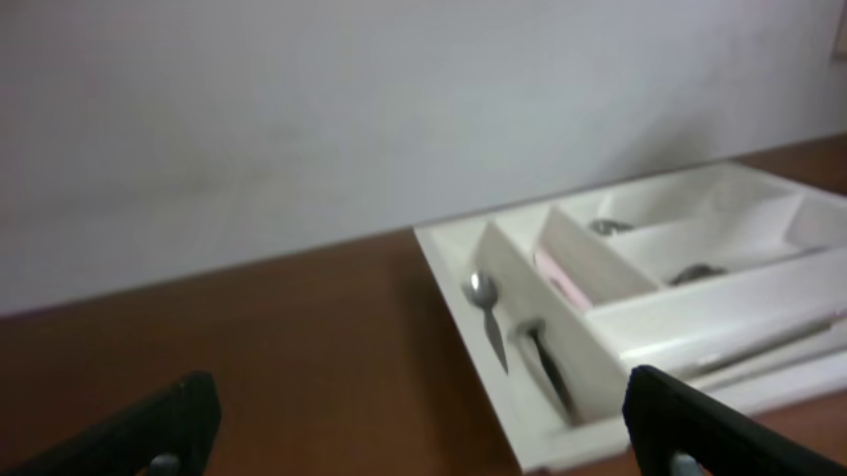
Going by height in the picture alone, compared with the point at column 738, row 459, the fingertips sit higher.
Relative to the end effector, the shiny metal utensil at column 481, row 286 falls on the right.
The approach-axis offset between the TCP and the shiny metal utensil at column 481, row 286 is 32.5 centimetres.
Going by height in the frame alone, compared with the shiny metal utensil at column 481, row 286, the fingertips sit lower.
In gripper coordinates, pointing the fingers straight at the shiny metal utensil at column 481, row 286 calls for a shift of 6.1 centimetres to the right and 17.9 centimetres down.
